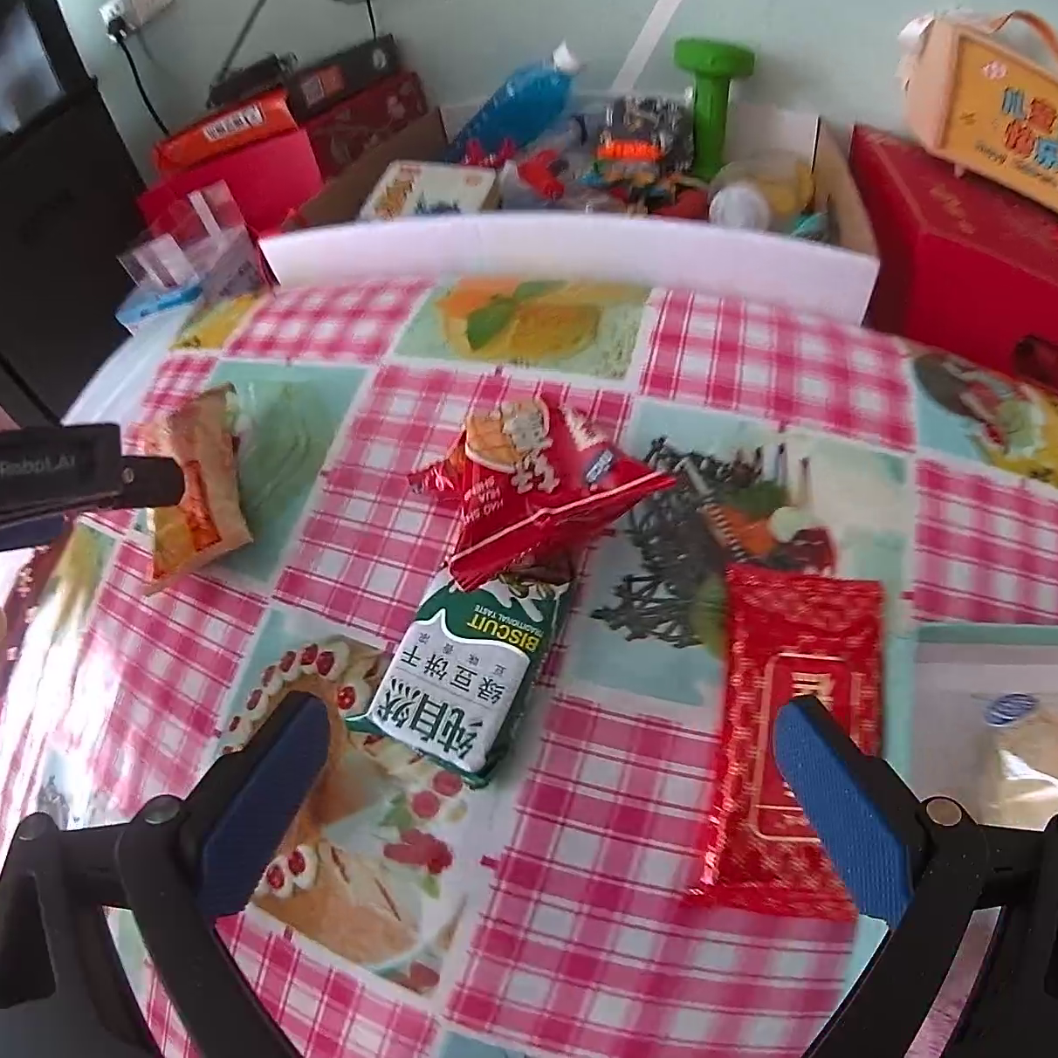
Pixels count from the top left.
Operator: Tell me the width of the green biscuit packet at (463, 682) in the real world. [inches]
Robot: About 1.7in.
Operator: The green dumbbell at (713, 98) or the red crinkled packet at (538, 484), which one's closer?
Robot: The red crinkled packet.
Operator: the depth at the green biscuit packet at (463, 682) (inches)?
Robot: About 6.0in.
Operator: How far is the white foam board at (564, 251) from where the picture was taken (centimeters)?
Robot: About 26.6cm.
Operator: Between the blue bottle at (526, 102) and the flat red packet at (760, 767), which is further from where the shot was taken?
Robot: The blue bottle.
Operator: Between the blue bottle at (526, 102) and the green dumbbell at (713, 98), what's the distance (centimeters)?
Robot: About 17.0cm.
